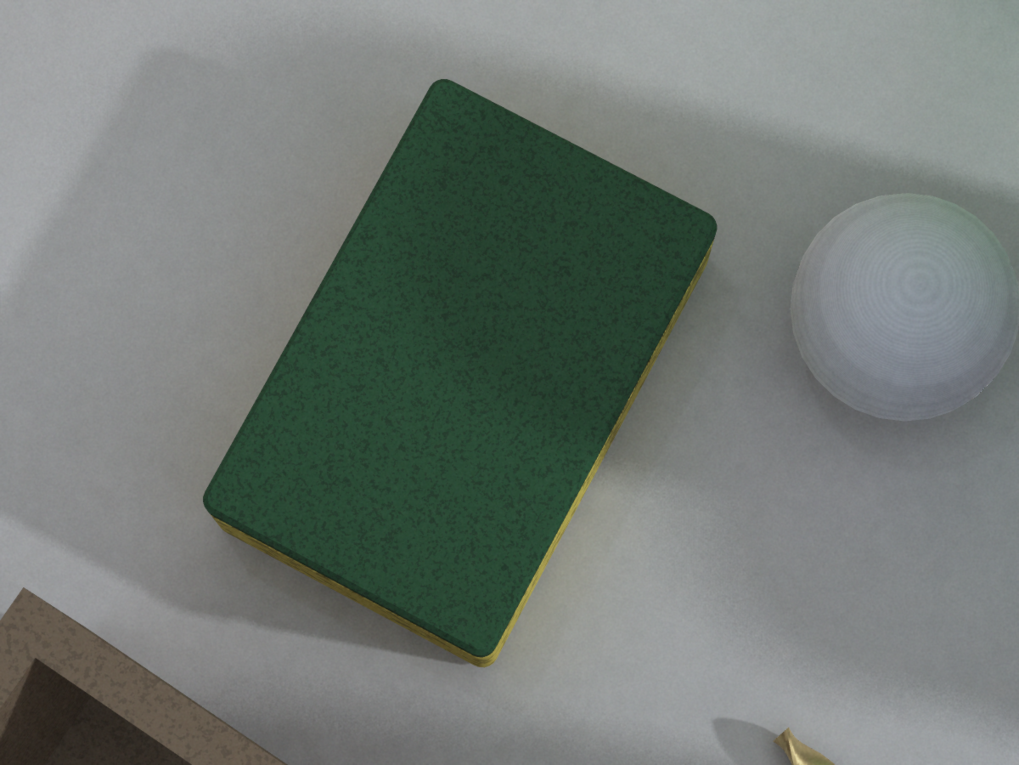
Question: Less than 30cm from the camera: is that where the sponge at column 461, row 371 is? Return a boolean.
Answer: False

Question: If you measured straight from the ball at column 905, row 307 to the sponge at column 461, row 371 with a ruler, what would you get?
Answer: Approximately 8.2cm

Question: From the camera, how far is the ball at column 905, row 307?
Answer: Approximately 53.7cm

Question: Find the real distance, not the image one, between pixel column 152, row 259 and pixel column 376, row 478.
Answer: Approximately 7.3cm

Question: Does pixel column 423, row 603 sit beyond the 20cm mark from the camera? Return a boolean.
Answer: True

